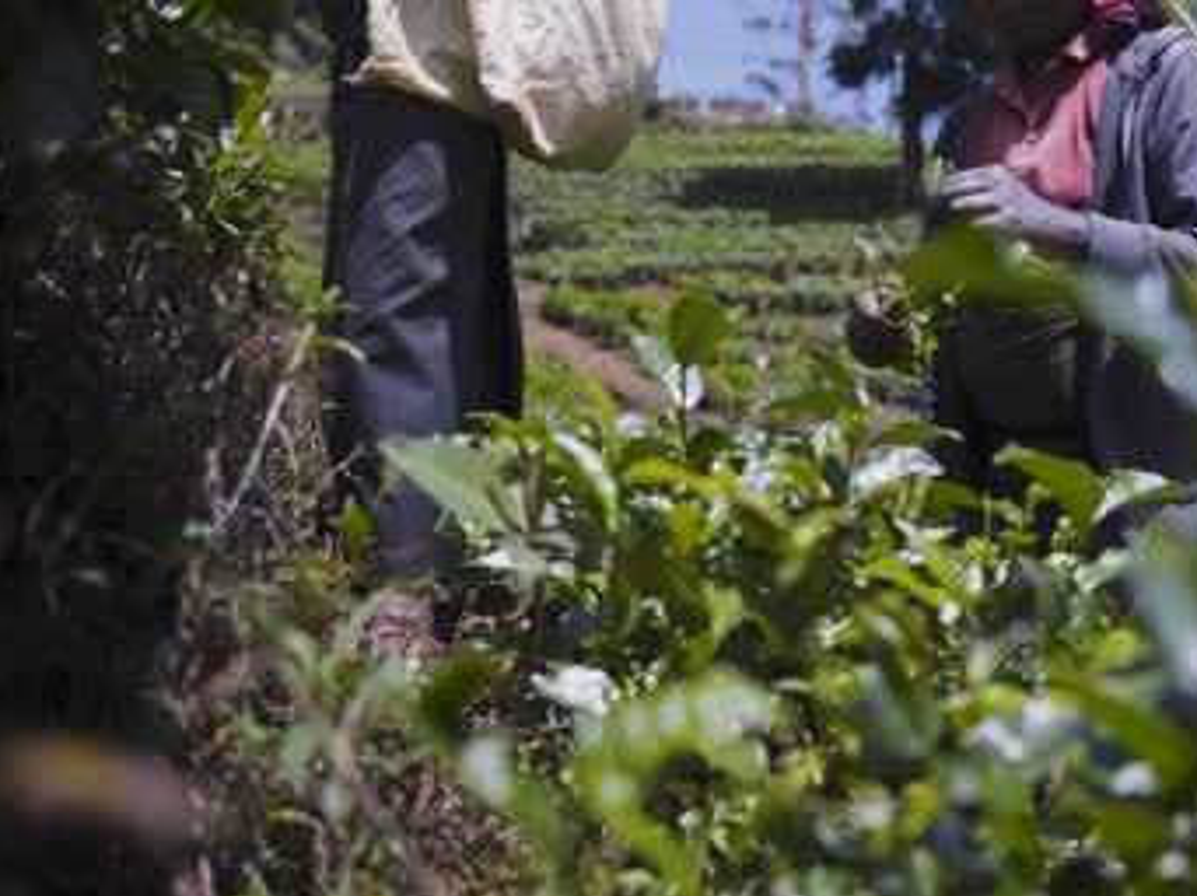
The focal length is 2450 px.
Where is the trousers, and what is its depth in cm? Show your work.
Location: (414, 302)
Edge pixels: (411, 575), (418, 99)
Apparent size = √((418 − 411)² + (575 − 99)²) = 476 px
Actual size ≈ 66.1 cm
Depth = focal length × actual size ÷ apparent size = 2450 × 66.1 ÷ 476 = 340.2 cm
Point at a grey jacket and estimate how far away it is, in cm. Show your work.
Location: (1163, 232)
Edge pixels: (1153, 33), (1191, 498)
Apparent size = √((1191 − 1153)² + (498 − 33)²) = 467 px
Actual size ≈ 65.8 cm
Depth = focal length × actual size ÷ apparent size = 2450 × 65.8 ÷ 467 = 345.2 cm
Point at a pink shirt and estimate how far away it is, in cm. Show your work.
Location: (1048, 124)
Edge pixels: (1027, 183), (1083, 33)
Apparent size = √((1083 − 1027)² + (183 − 33)²) = 160 px
Actual size ≈ 23.7 cm
Depth = focal length × actual size ÷ apparent size = 2450 × 23.7 ÷ 160 = 362.9 cm
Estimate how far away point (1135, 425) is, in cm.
344.8
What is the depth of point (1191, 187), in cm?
340.0
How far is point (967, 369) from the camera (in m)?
3.627
